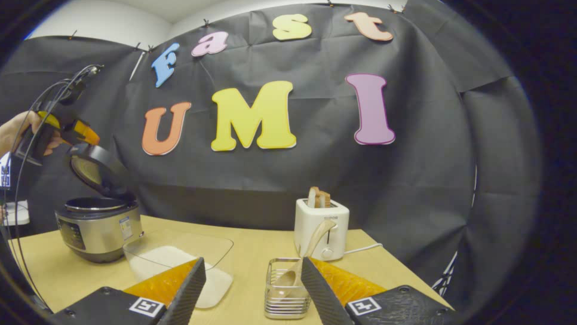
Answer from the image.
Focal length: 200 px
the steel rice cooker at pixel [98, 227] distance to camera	26.3 cm.
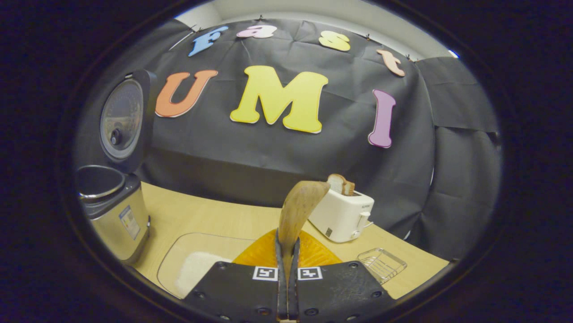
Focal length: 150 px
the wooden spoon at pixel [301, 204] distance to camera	10.9 cm.
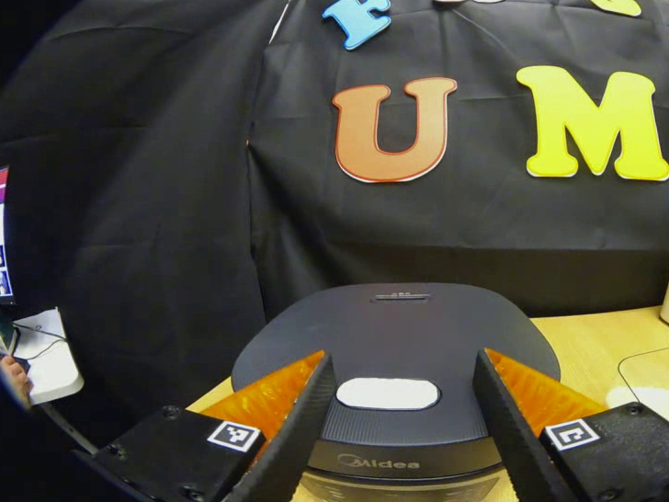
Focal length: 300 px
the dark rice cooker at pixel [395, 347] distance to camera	16.1 cm.
